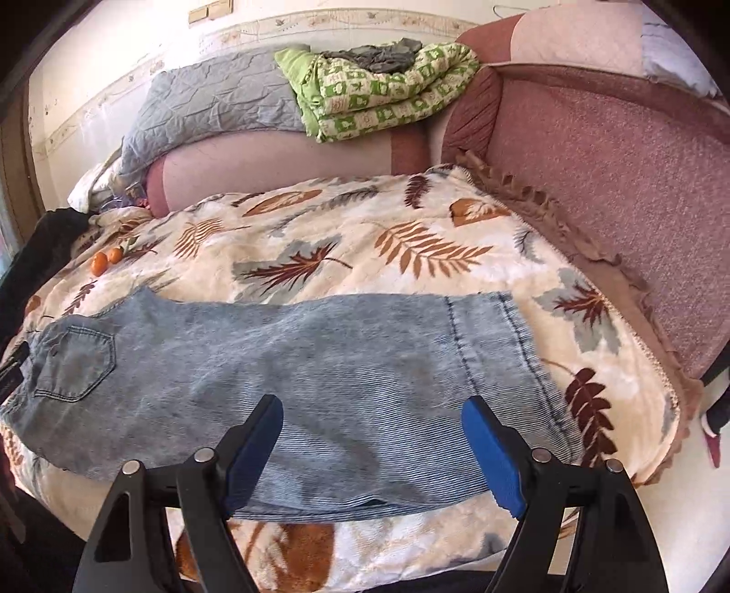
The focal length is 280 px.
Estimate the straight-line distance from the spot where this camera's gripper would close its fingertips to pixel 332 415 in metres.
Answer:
0.053

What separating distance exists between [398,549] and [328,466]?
6.8cm

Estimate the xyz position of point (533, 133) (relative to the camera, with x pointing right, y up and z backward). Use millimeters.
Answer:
(358, 413, -435)

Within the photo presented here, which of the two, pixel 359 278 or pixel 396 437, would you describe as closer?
pixel 396 437

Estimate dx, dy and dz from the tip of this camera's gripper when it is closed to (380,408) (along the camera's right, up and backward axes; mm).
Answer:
(6, -19, -44)

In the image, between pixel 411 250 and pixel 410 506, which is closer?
pixel 410 506

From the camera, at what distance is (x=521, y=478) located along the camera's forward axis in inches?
2.41

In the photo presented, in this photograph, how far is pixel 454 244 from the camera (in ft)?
1.166

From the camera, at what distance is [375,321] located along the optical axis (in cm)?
22.1

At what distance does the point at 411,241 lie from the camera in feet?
1.182

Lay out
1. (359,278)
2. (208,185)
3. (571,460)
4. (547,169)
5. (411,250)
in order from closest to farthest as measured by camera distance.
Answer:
1. (571,460)
2. (359,278)
3. (411,250)
4. (547,169)
5. (208,185)

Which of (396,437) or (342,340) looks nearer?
(396,437)

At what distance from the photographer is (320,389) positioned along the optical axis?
18.2 centimetres

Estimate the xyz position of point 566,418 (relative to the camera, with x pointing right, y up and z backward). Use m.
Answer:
(0.129, -0.064, -0.142)

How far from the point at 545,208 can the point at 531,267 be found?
0.224 m

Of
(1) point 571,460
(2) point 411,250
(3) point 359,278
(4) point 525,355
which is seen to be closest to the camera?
(1) point 571,460

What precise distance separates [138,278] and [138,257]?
10.2 centimetres

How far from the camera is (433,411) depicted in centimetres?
16.7

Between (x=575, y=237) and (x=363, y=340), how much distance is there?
0.402 metres

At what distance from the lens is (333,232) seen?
375 mm

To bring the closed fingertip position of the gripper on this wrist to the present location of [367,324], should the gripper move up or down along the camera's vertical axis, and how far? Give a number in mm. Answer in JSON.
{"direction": "up", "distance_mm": 35}

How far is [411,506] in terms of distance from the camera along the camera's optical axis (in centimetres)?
12.9

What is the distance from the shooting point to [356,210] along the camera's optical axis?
1.407 ft

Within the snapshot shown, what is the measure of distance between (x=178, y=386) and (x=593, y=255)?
0.535 m

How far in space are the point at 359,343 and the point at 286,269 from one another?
6.51 inches

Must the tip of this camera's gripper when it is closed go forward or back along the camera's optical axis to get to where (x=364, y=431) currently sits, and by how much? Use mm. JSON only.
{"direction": "forward", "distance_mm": 34}

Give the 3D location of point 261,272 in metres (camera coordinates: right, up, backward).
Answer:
(-0.131, 0.059, -0.317)
